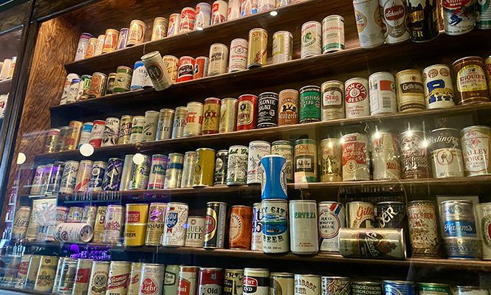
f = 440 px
Question: From the camera's point of view, which is nearer: the red beer can @ x=247, y=112 or the beige can @ x=410, y=91?
Answer: The beige can.

Question: From end to end, how long is the brown can @ x=241, y=227 (cm)?
Answer: 11.6 centimetres.

Question: Ignore everything else; how wide is the blue beer can @ x=273, y=177 (cm)?
Answer: 6.1 centimetres.

Question: What does the brown can @ x=241, y=227 measure across (cm)?
Answer: 6.1 centimetres.

Question: What would you say the width of the beige can @ x=410, y=91 is (cm)?
Answer: 6.9 centimetres.

Question: How far do you reckon the blue beer can @ x=273, y=177 is from the red beer can @ x=247, y=112 (cm)?
Answer: 27.1 centimetres.

